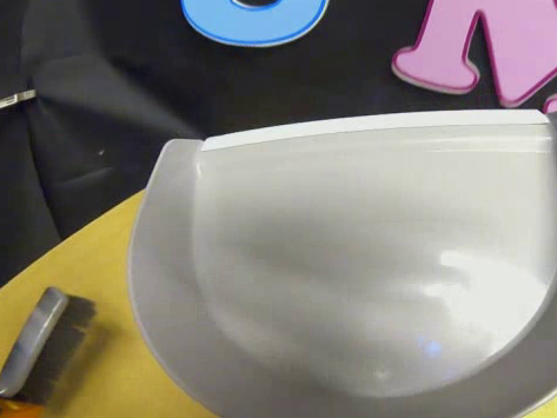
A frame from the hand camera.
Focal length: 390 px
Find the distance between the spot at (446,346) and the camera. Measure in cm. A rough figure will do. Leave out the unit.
13
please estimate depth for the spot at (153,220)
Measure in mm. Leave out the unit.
168
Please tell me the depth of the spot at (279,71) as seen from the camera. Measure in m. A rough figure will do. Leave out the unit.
0.59
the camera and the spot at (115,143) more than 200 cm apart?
Nope.
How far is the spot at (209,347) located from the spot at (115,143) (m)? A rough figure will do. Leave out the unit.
0.86
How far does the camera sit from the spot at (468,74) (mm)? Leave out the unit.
422
